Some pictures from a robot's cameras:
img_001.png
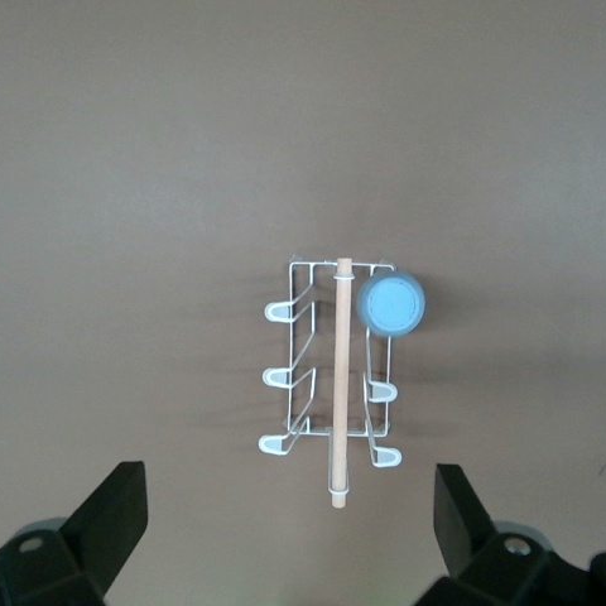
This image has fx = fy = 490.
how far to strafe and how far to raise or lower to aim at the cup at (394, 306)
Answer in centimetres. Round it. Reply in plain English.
8 cm right and 4 cm up in the gripper's frame.

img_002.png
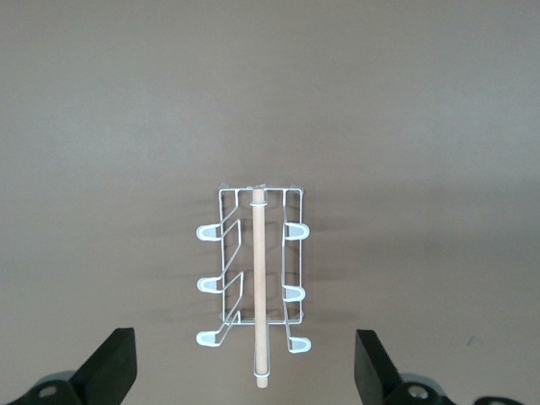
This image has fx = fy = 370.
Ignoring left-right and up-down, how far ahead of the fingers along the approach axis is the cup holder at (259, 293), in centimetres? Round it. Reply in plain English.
28 cm forward.

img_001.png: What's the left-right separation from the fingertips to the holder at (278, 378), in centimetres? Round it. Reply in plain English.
Roughly 3 cm left.

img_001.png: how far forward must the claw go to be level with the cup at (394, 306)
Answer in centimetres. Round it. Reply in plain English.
The cup at (394, 306) is 31 cm ahead.

